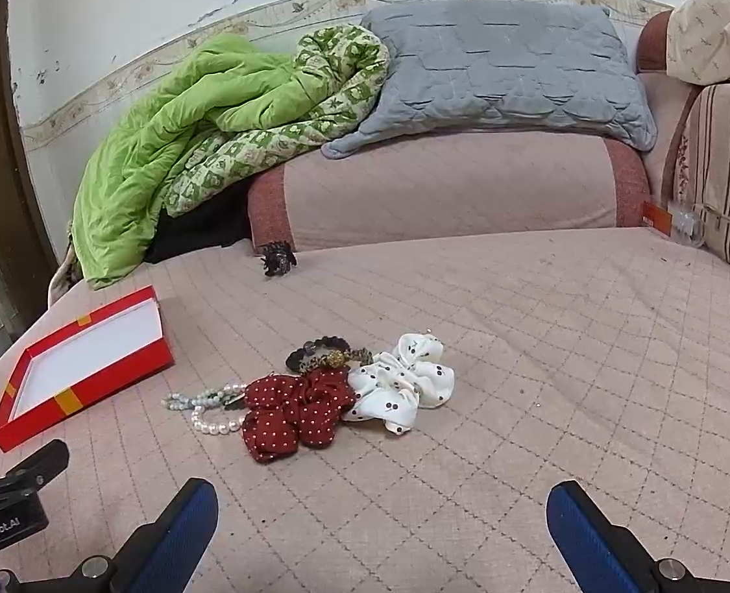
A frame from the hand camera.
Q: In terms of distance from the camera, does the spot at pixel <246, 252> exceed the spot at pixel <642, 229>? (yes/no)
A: Yes
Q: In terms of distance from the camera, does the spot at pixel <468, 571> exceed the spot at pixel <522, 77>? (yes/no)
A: No
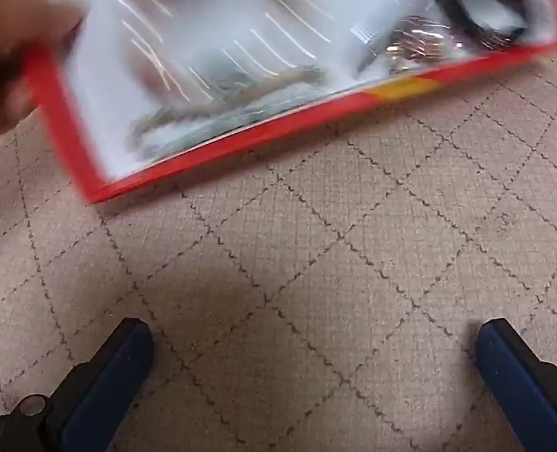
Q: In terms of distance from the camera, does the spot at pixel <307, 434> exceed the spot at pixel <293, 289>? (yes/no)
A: No
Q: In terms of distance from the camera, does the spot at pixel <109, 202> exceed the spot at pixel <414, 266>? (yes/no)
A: Yes
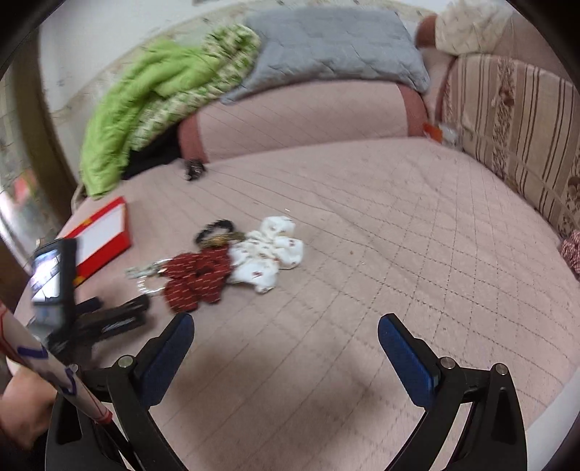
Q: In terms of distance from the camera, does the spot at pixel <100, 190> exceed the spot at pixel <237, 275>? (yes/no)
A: Yes
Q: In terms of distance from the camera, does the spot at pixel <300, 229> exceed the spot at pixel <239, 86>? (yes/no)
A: No
